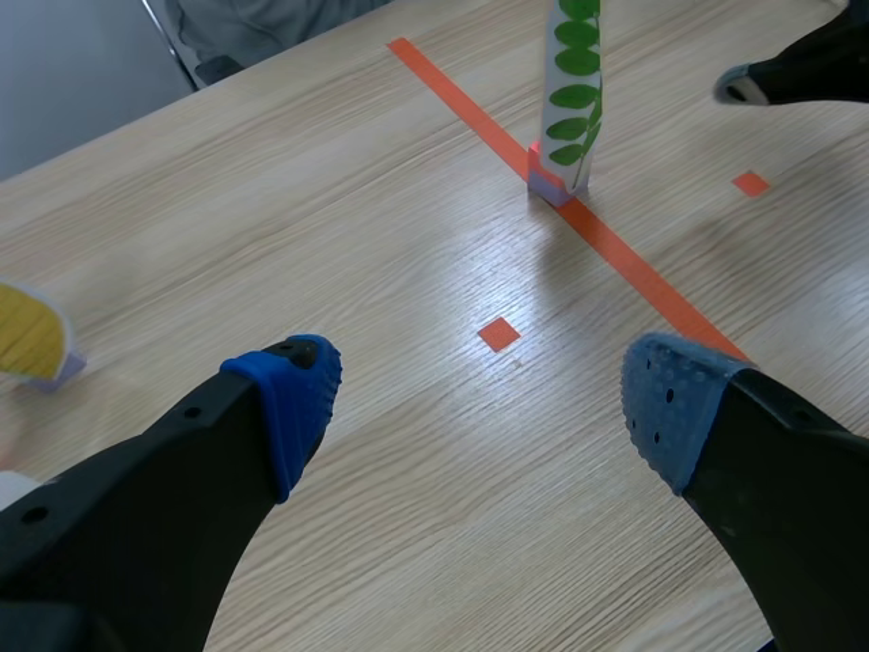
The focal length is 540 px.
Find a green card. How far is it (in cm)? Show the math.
Position in the image: (570, 82)
Edge pixels: (546, 94), (601, 97)
Apparent size = √((601 − 546)² + (97 − 94)²) = 55 px
Actual size ≈ 3.4 cm
Depth = focal length × actual size / apparent size = 540 × 3.4 / 55 = 33.4 cm
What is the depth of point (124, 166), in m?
0.471
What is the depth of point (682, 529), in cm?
27.4
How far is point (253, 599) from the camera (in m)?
0.282
